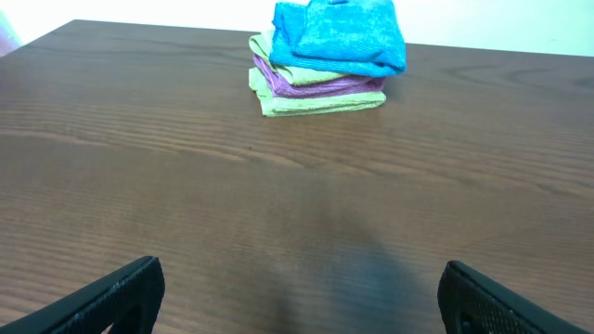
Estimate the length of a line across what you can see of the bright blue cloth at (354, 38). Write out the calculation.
Physical size ≈ 14.3 cm
Endpoints: (274, 38), (402, 38)
Size in the image = 402 − 274 = 128 px
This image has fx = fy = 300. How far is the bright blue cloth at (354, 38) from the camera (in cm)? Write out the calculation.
Distance = focal length × physical size ÷ size in the image = 300 × 14.3 ÷ 128 = 33.5 cm
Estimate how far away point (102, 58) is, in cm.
48.5
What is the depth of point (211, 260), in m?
0.240
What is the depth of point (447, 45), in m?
0.545
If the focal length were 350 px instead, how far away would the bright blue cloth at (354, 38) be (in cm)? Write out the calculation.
Distance = focal length × physical size ÷ size in the image = 350 × 14.3 ÷ 128 = 39.1 cm
